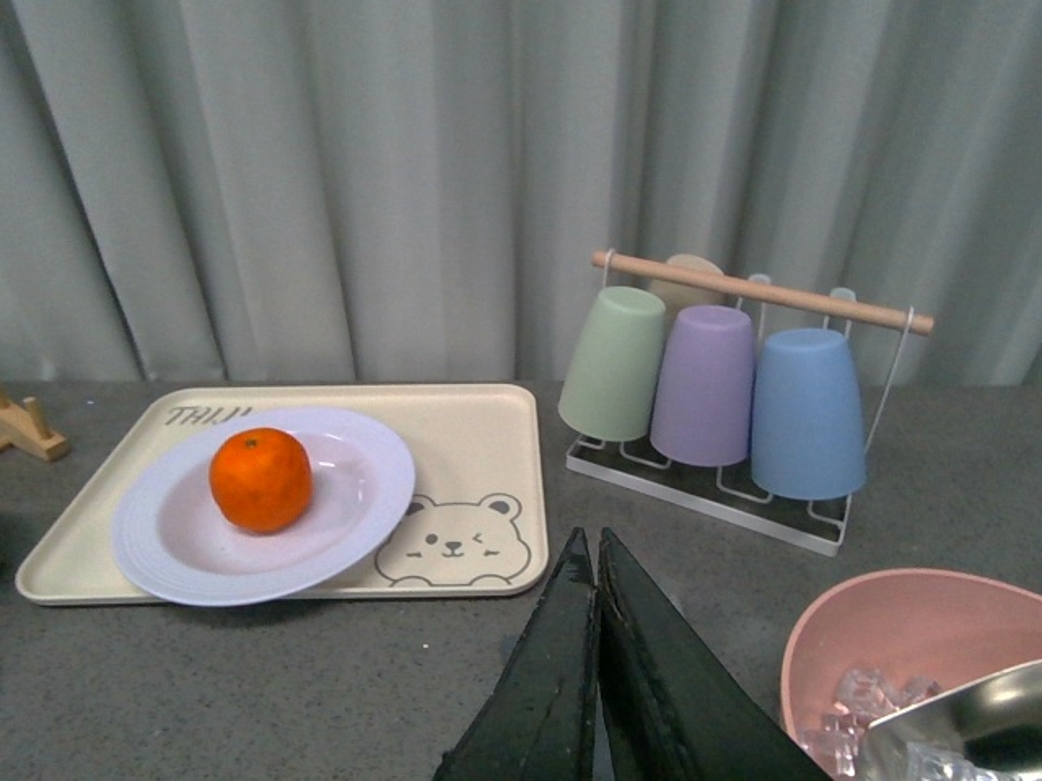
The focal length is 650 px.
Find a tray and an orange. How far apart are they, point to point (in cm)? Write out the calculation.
Tray: pixel (472, 435), depth ≈ 62.7 cm
Orange: pixel (262, 467), depth ≈ 47.2 cm
Offset across the image ≈ 14.3 cm
Depth offset = 62.7 - 47.2 = 15.5 cm
Total distance = √(offset across the image² + depth offset²) = √(14.3² + 15.5²) = 21.1 cm
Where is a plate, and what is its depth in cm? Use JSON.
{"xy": [179, 552], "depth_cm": 46.5}
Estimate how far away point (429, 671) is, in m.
0.408
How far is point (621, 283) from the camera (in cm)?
55.1
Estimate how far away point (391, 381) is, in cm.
71.1
